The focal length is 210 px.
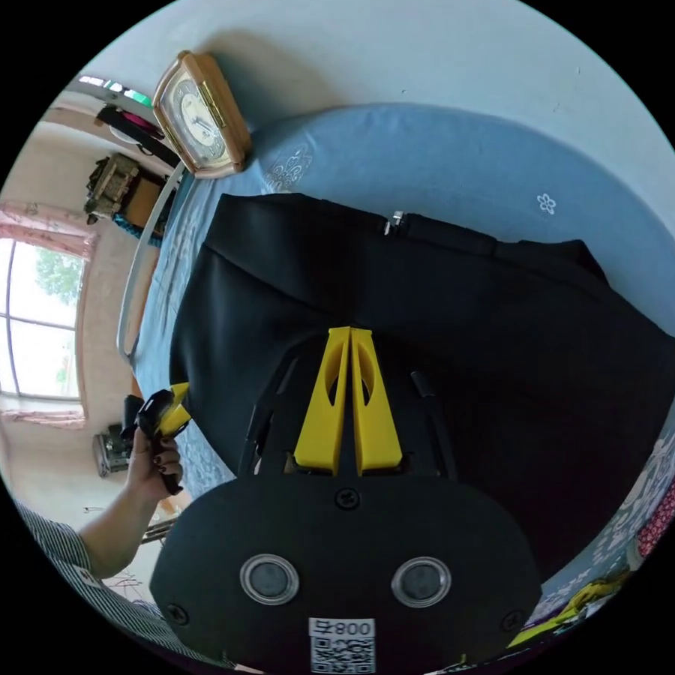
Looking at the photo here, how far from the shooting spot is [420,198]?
251mm

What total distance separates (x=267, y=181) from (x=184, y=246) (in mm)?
466

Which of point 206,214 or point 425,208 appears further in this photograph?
point 206,214

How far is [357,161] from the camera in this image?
0.305 m

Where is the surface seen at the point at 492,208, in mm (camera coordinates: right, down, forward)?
(205, -173, 201)

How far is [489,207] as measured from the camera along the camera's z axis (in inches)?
8.00

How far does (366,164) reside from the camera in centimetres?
29.6

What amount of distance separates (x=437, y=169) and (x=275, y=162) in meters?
0.410

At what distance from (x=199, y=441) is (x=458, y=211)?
2.601 feet

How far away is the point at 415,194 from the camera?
0.255 m

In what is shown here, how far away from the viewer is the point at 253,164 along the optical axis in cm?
46.7

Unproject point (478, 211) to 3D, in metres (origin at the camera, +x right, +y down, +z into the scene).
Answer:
(0.187, -0.168, 0.211)

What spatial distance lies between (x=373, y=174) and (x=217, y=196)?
1.889 ft

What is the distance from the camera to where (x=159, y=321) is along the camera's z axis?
714mm

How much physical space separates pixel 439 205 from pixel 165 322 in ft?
3.068

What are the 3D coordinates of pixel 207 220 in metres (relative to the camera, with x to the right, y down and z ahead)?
(-0.437, -0.384, 0.564)

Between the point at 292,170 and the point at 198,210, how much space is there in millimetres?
503

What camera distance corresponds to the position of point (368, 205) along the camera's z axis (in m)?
0.292

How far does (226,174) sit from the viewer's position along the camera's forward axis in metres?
0.532
